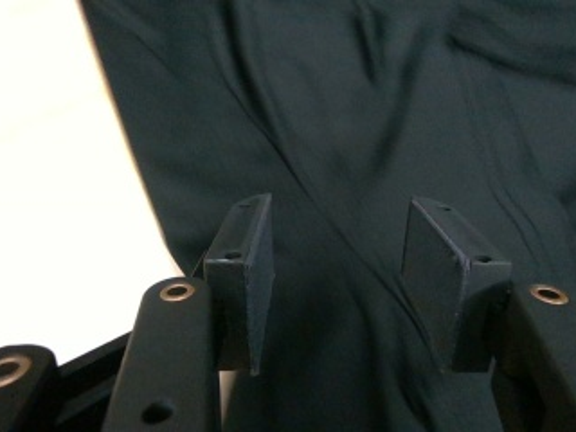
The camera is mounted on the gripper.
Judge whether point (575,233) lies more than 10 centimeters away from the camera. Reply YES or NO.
YES

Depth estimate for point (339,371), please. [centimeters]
about 12 centimeters

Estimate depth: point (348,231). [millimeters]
about 145 millimeters

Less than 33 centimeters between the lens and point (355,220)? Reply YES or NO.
YES

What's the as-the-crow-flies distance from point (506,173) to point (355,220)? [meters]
about 0.07 meters

